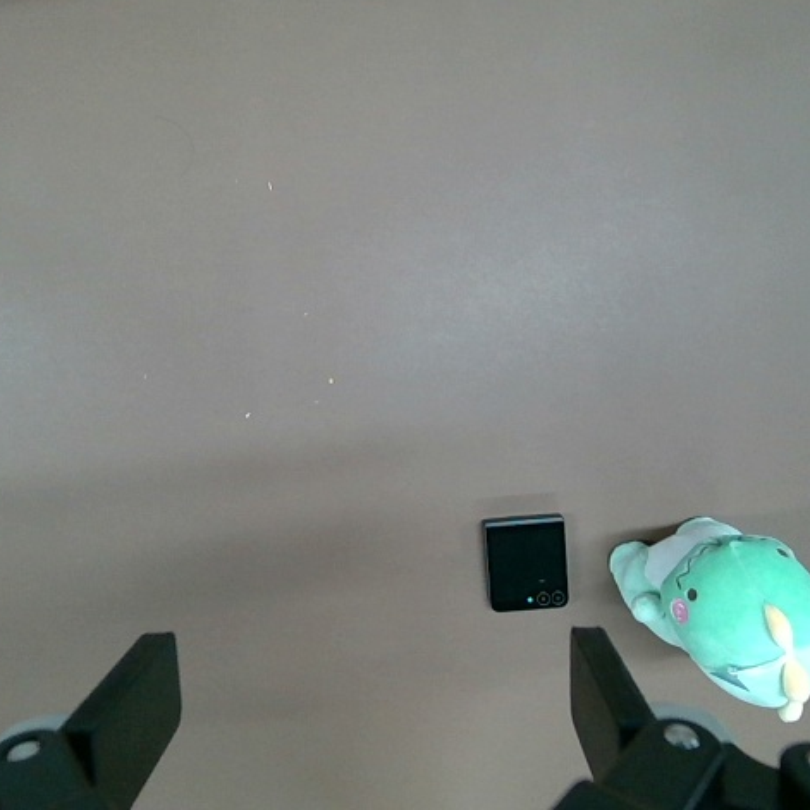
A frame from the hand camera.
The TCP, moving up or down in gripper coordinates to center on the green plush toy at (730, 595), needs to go 9.7 centimeters down.
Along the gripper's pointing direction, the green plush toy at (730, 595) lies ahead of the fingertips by 25.2 centimeters.
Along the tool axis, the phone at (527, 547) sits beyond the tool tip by 41.5 centimeters.
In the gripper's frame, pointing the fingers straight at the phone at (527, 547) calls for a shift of 11.1 centimeters to the right and 12.0 centimeters down.
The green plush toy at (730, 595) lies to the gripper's right.
